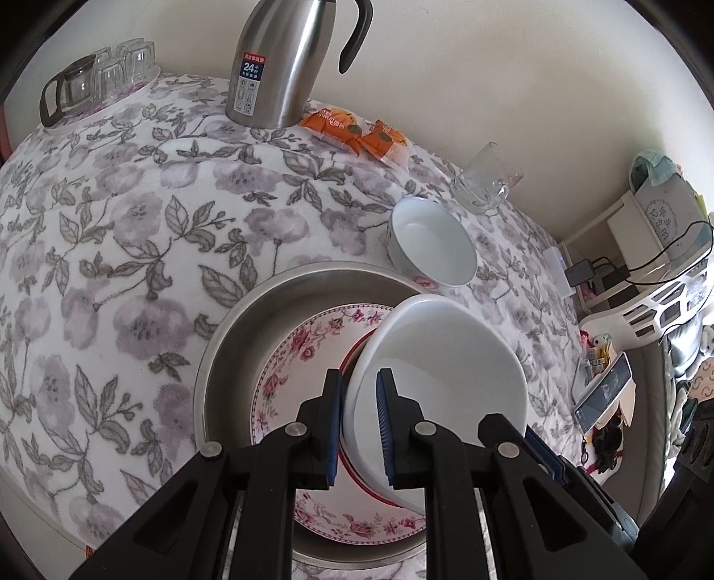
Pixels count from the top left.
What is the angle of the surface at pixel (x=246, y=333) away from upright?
55°
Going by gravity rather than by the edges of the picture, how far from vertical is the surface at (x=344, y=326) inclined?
48°
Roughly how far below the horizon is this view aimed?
56°
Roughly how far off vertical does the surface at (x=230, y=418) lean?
62°
